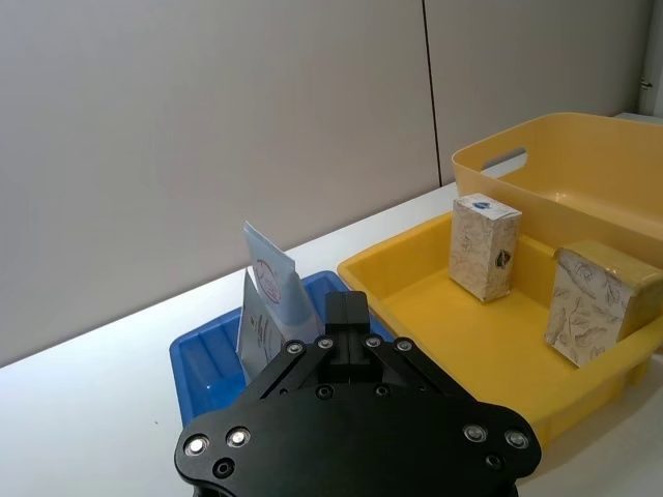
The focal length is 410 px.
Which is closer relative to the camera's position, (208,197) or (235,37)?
(235,37)

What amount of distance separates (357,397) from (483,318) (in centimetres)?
34.1

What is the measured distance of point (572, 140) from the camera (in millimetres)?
555

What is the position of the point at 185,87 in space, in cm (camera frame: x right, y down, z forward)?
(-16.9, -18.9, 47.2)

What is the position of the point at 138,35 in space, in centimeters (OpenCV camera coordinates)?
(-20.5, -22.8, 43.0)

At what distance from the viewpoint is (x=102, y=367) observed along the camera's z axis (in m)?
0.472

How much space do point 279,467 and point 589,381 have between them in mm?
246

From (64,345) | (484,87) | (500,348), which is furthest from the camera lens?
(484,87)

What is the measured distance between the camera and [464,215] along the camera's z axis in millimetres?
419

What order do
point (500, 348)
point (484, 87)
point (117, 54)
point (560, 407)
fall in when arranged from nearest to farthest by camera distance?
point (560, 407) → point (500, 348) → point (117, 54) → point (484, 87)

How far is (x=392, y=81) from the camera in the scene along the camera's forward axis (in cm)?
58.7

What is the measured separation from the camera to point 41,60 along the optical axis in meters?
0.402

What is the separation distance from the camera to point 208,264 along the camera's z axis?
58.3 cm

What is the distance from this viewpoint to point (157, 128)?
0.477 m

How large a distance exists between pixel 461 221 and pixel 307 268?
0.232 metres

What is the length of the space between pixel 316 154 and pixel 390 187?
0.484 ft

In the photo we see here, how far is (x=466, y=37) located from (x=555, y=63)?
205 millimetres

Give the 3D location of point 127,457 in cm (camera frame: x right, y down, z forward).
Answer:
(-18.7, 19.2, 37.2)

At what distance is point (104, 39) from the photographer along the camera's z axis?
0.418 m

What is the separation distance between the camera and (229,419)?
0.106m

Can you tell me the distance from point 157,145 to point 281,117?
15.9 cm

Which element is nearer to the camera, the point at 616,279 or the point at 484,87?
the point at 616,279

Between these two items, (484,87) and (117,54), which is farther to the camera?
(484,87)
